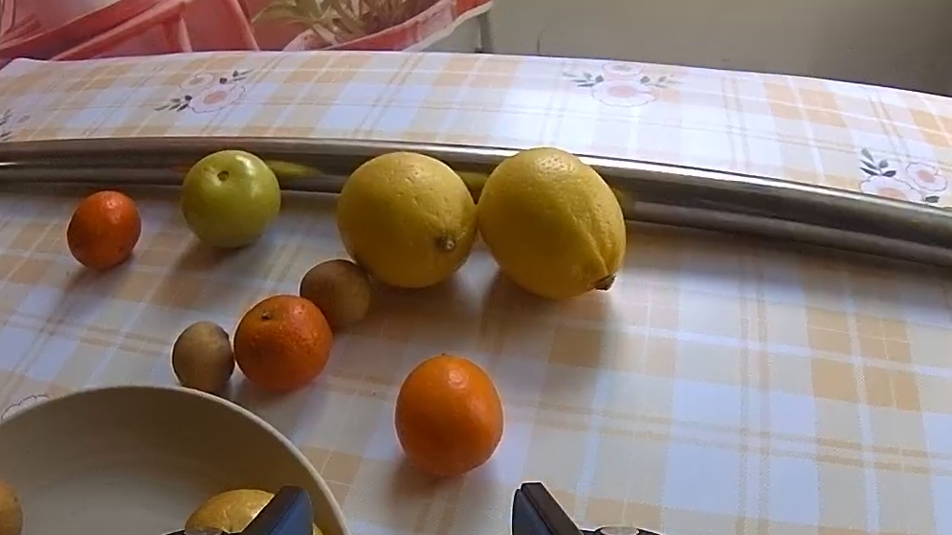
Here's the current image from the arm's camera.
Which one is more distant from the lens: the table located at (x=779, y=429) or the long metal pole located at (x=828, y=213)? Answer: long metal pole
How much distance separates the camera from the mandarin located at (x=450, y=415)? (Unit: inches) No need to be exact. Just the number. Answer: 9
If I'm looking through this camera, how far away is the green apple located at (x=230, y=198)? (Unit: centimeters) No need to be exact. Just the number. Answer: 32
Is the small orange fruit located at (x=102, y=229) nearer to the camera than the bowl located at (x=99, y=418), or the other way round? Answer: bowl
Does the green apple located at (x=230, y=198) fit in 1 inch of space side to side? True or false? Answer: False
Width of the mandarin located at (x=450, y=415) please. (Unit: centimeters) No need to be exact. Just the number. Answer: 4
